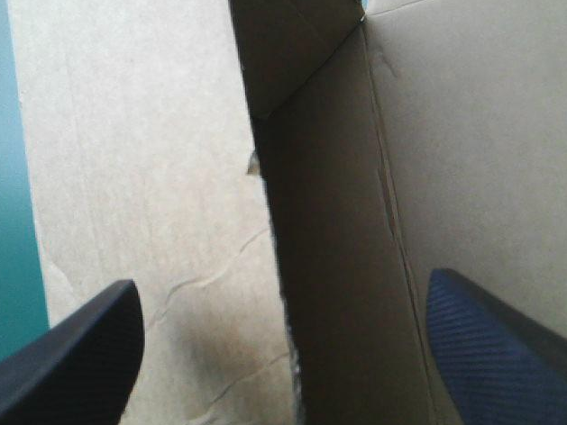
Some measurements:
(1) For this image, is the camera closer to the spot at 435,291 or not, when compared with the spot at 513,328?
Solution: No.
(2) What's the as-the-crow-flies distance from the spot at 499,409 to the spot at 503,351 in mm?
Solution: 12mm.
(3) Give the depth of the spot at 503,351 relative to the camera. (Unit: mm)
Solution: 85mm.
